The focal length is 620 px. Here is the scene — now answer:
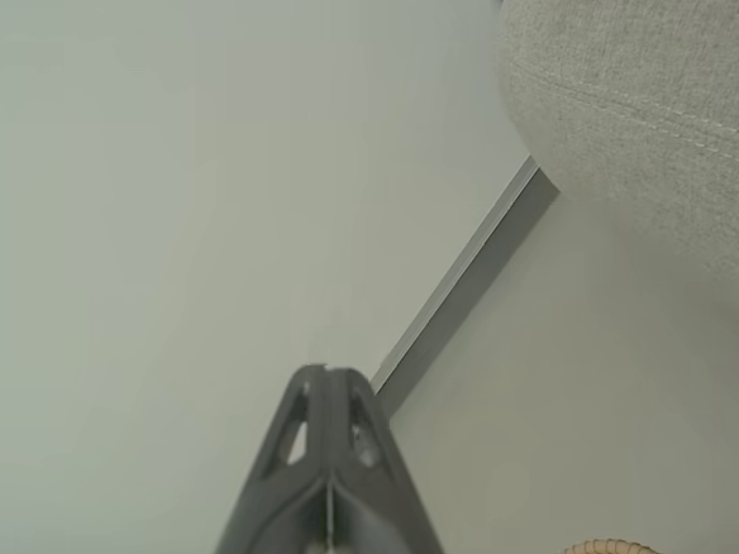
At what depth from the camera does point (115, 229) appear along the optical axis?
2.190 feet

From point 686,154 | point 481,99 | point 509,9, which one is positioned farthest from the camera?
point 481,99

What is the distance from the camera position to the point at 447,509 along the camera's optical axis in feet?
2.46

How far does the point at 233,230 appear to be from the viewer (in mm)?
704

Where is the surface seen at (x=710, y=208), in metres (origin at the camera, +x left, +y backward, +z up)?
(-0.129, -0.254, 0.025)

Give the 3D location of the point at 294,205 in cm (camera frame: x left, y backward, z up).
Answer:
(8.4, -70.9, 7.9)

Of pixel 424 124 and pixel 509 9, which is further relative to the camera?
pixel 424 124

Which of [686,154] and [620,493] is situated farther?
[620,493]

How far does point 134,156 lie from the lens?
0.64 meters

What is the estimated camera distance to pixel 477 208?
2.527 ft

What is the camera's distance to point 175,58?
0.62m

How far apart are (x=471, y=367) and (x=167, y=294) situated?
401 mm

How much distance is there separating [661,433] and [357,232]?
38.0cm

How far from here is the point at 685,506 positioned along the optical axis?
522 millimetres

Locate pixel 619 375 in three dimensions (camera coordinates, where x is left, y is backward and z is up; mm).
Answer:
(-249, -636, -98)

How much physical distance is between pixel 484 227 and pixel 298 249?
0.23 meters

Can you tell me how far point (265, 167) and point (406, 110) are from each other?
0.528 ft

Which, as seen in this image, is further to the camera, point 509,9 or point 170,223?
point 170,223

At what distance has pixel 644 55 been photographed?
0.896 feet

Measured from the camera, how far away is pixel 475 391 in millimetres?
800

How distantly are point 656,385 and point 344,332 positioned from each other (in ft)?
1.19

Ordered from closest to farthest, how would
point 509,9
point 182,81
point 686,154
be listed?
1. point 686,154
2. point 509,9
3. point 182,81

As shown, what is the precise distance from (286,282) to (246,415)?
0.671 feet
